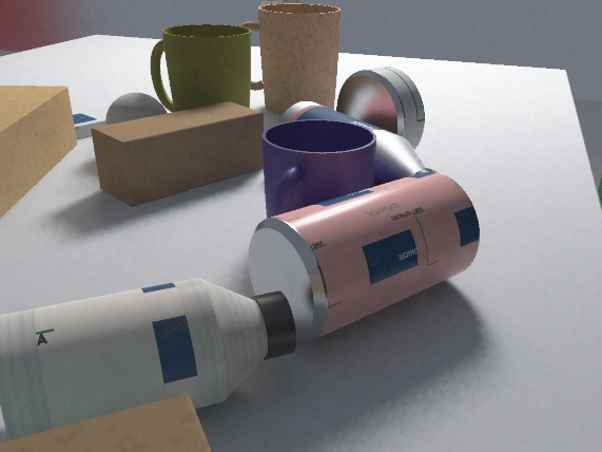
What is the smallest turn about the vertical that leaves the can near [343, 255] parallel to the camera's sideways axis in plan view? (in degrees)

37

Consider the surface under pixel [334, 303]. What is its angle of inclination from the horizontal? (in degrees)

89

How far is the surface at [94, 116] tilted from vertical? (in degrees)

89

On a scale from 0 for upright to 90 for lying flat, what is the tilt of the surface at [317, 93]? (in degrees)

4

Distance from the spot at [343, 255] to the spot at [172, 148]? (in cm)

24.0

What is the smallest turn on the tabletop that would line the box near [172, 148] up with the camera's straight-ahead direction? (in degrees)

48

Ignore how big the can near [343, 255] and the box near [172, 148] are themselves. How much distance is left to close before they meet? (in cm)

17.5

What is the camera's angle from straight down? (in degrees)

65

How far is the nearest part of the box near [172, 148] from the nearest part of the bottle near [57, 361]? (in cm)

20.2

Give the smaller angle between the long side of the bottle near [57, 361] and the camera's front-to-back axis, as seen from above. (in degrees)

68

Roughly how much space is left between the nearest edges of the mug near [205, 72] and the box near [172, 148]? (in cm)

1.5

